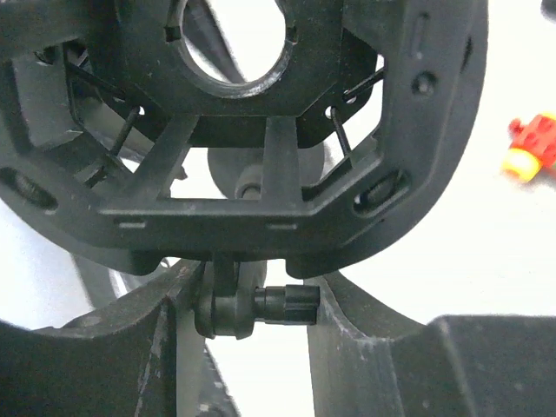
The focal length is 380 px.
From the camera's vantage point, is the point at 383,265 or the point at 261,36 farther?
the point at 261,36

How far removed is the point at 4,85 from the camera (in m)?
0.07

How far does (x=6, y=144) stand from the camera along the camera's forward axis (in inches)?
2.79

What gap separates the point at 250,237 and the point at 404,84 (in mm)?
42

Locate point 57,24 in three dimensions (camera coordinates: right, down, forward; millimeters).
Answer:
(-48, -40, 81)

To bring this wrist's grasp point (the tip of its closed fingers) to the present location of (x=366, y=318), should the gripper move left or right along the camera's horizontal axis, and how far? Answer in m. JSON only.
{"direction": "right", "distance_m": 0.026}

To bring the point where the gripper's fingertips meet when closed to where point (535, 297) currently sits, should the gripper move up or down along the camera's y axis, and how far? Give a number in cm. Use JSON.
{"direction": "down", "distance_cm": 5.4}

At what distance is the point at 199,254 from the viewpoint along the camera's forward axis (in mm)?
94

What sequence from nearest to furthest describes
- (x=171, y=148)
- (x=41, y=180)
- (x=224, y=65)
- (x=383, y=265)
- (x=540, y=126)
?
(x=41, y=180) < (x=171, y=148) < (x=224, y=65) < (x=540, y=126) < (x=383, y=265)

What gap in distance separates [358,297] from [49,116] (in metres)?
0.08

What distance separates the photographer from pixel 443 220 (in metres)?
0.34

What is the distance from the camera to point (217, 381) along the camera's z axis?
39.0cm

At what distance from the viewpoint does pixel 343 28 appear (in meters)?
0.10

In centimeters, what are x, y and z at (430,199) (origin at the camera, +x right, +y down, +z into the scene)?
(3.1, -0.2, 7.7)

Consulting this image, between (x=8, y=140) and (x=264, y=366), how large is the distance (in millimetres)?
352

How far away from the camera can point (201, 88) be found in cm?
10.7

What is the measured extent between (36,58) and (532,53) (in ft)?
1.25

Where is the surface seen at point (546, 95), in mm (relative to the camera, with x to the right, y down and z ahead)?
(228, -96, 320)

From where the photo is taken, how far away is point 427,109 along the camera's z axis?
66 mm

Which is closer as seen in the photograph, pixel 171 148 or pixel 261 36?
pixel 171 148

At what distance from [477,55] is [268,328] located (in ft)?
1.15

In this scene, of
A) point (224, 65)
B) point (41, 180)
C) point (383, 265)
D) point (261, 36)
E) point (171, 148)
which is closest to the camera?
point (41, 180)

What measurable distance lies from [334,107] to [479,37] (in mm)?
49

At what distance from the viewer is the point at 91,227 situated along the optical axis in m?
0.08

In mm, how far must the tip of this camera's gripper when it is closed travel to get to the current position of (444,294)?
243

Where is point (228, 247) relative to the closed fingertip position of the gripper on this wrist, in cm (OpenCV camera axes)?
(-0.3, -1.0, -6.6)

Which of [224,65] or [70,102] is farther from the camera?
[224,65]
